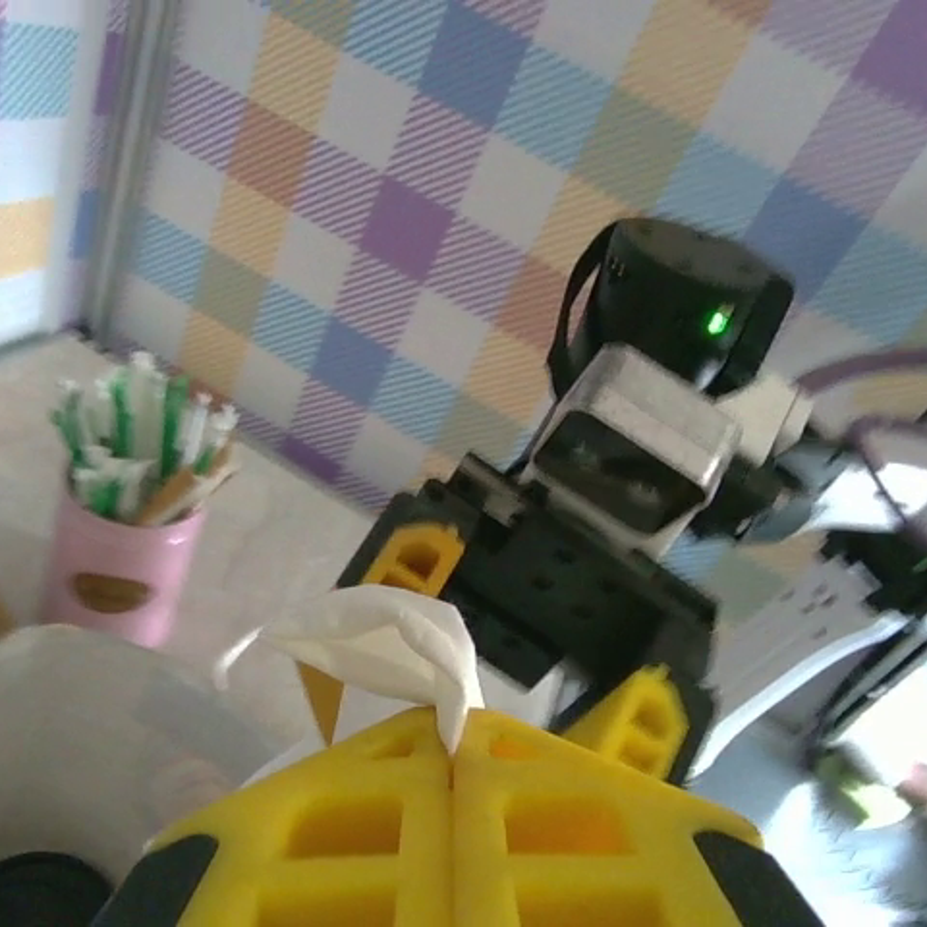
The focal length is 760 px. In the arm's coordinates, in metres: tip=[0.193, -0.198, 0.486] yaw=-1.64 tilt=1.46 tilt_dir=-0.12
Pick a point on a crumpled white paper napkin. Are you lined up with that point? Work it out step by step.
Crumpled white paper napkin: at (389, 647)
Going straight down, the gripper lands at: (451, 753)
Offset right in the image ≈ -0.011 m
Offset up in the image ≈ 0.004 m
Image right, in the arm's axes = (cos(yaw), sin(yaw)) = (cos(-1.64), sin(-1.64)) = (-0.069, -0.998)
Image up, in the arm's axes = (-sin(yaw), cos(yaw)) = (0.998, -0.069)
Move = offset right × image right + offset up × image up = -0.011 × (-0.069, -0.998) + 0.004 × (0.998, -0.069) = (0.005, 0.011) m
New position = tip + move = (0.193, -0.198) + (0.005, 0.011) = (0.198, -0.187) m
Distance to move = √(0.005² + 0.011²) = 0.012 m
Lined up (within 0.02 m)? 0.012 < 0.02, so yes
